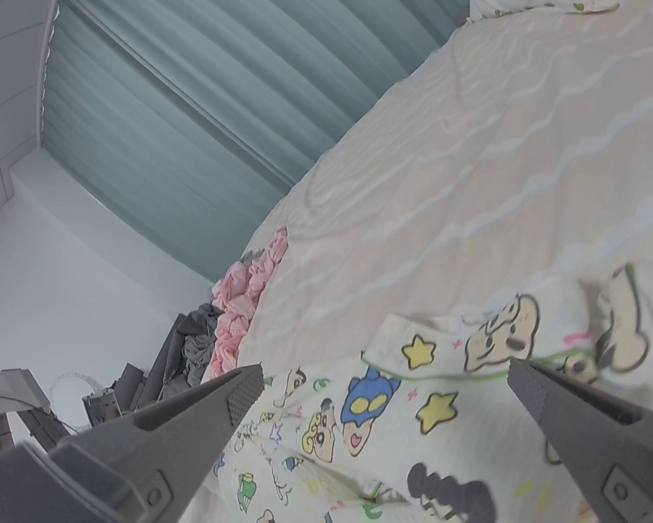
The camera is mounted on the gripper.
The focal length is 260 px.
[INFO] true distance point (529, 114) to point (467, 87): 21.4 centimeters
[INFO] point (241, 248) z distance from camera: 220.0 centimeters
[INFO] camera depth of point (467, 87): 33.7 centimeters
